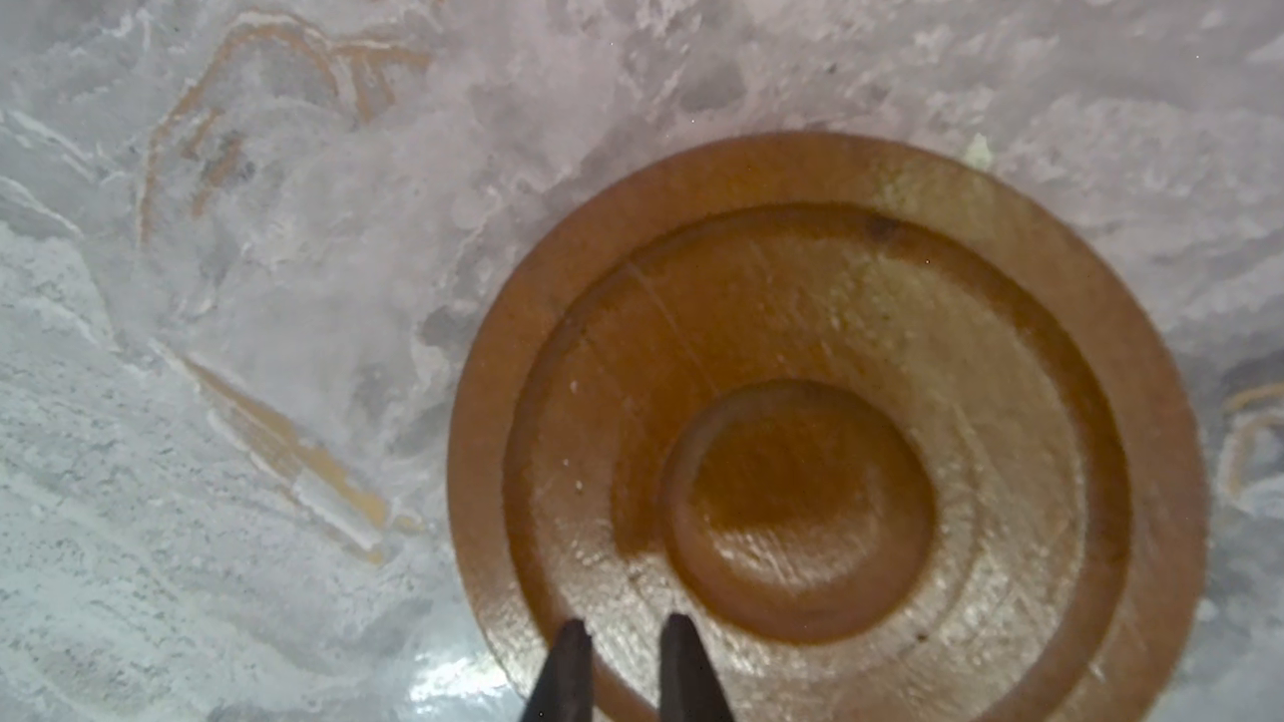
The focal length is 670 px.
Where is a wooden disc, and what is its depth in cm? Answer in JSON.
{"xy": [826, 418], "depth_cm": 10.4}
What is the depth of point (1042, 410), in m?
0.099
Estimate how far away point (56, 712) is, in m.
0.149
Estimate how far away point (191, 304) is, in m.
0.126
